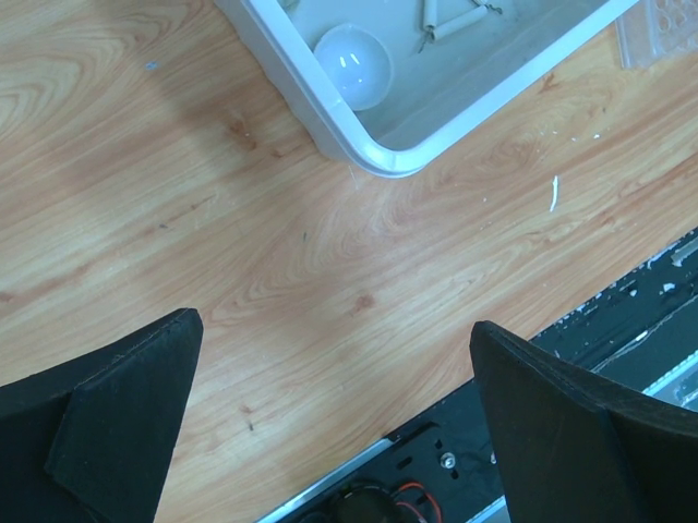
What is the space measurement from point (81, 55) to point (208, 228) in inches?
5.98

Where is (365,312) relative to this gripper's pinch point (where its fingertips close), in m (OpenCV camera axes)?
(0.019, 0.023, 0.253)

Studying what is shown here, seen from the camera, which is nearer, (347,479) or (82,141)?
(82,141)

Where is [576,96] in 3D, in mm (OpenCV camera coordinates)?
(212, -155, 445)

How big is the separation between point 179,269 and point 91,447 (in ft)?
0.945

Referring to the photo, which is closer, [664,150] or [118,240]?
[118,240]

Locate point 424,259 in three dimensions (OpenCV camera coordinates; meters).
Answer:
(0.066, -0.001, 0.414)

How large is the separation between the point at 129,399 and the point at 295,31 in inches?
7.62

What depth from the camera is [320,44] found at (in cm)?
35.7

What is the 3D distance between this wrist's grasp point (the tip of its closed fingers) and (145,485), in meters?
0.068

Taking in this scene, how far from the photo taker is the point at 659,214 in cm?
48.0

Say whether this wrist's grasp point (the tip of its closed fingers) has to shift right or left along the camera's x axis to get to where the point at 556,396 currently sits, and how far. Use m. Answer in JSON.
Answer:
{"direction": "right", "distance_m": 0.045}

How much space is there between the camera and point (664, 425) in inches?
2.76

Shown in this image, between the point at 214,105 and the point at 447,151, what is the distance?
7.82 inches

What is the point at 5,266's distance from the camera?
326 mm

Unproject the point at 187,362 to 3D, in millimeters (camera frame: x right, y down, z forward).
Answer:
(-48, 30, 138)

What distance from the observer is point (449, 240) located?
16.52 inches

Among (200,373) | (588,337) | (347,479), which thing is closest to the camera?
(200,373)

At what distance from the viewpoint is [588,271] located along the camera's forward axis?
1.514 ft

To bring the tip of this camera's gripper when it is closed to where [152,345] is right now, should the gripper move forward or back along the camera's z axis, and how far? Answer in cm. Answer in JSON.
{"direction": "back", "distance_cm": 3.7}

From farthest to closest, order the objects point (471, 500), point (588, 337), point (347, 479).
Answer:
point (588, 337), point (471, 500), point (347, 479)

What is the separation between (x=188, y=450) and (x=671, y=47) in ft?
1.794

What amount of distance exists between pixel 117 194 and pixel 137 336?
0.265 metres

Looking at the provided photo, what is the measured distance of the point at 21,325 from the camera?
331 millimetres

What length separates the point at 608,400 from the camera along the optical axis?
3.31 inches

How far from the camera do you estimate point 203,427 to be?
0.372 meters

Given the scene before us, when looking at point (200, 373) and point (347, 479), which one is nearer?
point (200, 373)
